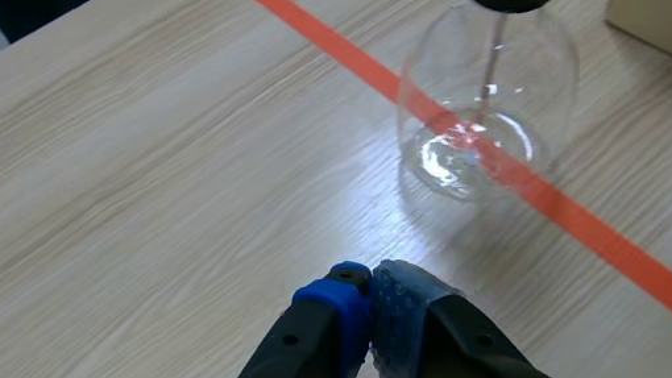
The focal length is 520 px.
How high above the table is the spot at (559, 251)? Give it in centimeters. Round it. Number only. 0
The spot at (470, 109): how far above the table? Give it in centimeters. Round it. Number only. 7
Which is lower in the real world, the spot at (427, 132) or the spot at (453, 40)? spot at (427, 132)
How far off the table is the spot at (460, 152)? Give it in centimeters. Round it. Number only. 4
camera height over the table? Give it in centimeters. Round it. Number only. 27
